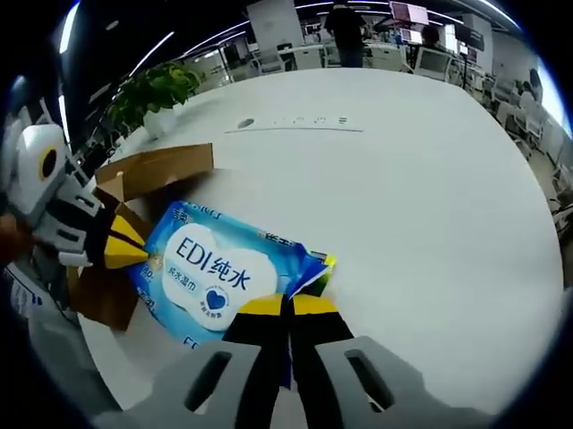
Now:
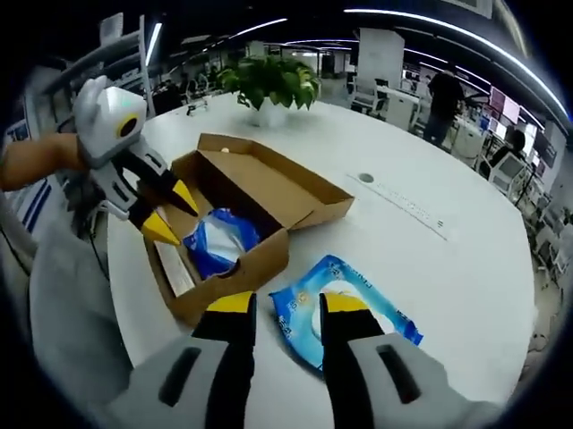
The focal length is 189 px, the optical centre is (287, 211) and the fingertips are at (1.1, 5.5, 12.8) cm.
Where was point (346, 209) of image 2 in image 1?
[210, 160]
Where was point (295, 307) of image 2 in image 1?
[150, 274]
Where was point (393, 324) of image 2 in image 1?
[268, 257]
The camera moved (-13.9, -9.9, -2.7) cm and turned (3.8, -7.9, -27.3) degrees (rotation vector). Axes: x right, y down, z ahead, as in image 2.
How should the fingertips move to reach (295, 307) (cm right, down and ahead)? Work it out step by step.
Match in image 1: (150, 274)
Lens distortion: too large to triangulate
Depth by eye ≈ 19.1 cm
Right of the camera ≈ 0.9 cm
Down from the camera ≈ 10.7 cm
Offset = (right, down, depth) - fingertips = (0.9, 10.7, 19.1) - (1.1, 5.5, 12.8) = (-0.2, 5.2, 6.3) cm
Between the fingers? no
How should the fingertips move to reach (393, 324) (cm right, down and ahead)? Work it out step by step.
Match in image 1: (268, 257)
Lens distortion: too large to triangulate
Depth by eye ≈ 16.4 cm
Right of the camera ≈ 12.3 cm
Down from the camera ≈ 13.2 cm
Offset = (right, down, depth) - fingertips = (12.3, 13.2, 16.4) - (1.1, 5.5, 12.8) = (11.2, 7.7, 3.6) cm
Between the fingers? no
